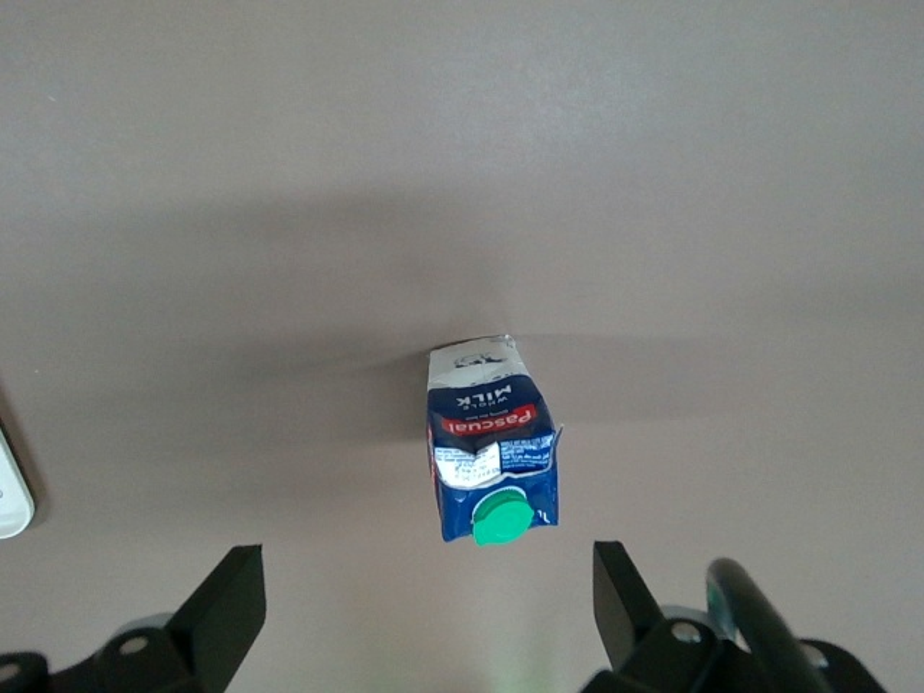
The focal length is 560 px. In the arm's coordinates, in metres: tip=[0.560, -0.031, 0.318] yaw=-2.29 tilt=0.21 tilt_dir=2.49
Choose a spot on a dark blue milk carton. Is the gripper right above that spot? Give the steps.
Dark blue milk carton: pixel (493, 436)
Going straight down, the gripper lands at: (442, 295)
Gap right in the picture ~ 0.029 m
Gap up in the picture ~ -0.037 m
Picture right, in the arm's axes = (cos(yaw), sin(yaw)) = (cos(-2.29), sin(-2.29)) = (-0.659, -0.752)
Picture up, in the arm's axes = (-sin(yaw), cos(yaw)) = (0.752, -0.659)
Move = gap right * picture right + gap up * picture up = 0.029 * (-0.659, -0.752) + (-0.037) * (0.752, -0.659) = (-0.047, 0.003) m
Goal = tip + move = (0.560, -0.031) + (-0.047, 0.003) = (0.513, -0.028) m
Length of the move = sqrt((-0.047)**2 + 0.003**2) = 0.047 m
Lined up (within 0.02 m)? 0.047 >= 0.02, so no
